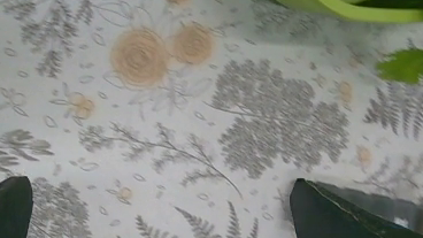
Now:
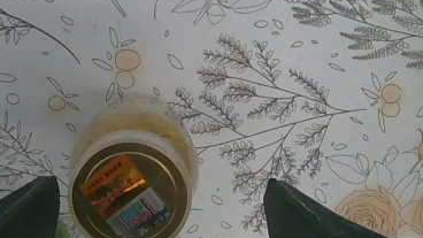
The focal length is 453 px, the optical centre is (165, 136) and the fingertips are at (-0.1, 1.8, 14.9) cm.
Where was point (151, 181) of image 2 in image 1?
out of view
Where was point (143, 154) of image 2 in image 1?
out of view
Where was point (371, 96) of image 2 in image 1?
out of view
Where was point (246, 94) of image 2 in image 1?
out of view
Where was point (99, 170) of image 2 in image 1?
out of view
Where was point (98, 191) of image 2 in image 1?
out of view
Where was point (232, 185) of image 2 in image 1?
[21, 37]
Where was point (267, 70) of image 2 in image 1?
out of view
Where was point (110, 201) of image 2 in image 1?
out of view
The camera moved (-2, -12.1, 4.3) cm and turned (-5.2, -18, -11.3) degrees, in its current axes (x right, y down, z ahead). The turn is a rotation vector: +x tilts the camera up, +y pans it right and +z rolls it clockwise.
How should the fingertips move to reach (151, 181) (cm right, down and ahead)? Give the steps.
Same point in image 1: out of view, so can't triangulate
Depth by eye ≈ 14.0 cm
Right of the camera = (x - centre x) * depth / focal length = (151 - 165) * 14.0 / 453 = -0.4 cm
Down from the camera = (y - centre y) * depth / focal length = (181 - 136) * 14.0 / 453 = 1.4 cm
From the fingertips = (right, down, depth) - fingertips = (-0.4, 1.4, 14.0) - (-0.1, 1.8, 14.9) = (-0.3, -0.4, -0.9) cm
Is that point where the fingertips would close? yes
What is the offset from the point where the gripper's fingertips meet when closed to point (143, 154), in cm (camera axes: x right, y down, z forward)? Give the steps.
Same point in image 1: out of view, so can't triangulate
Depth by eye ≈ 13.9 cm
Right of the camera = (x - centre x) * depth / focal length = (143 - 165) * 13.9 / 453 = -0.7 cm
Down from the camera = (y - centre y) * depth / focal length = (154 - 136) * 13.9 / 453 = 0.6 cm
From the fingertips = (right, down, depth) - fingertips = (-0.7, 0.6, 13.9) - (-0.1, 1.8, 14.9) = (-0.6, -1.2, -1.0) cm
Is that point where the fingertips would close? maybe
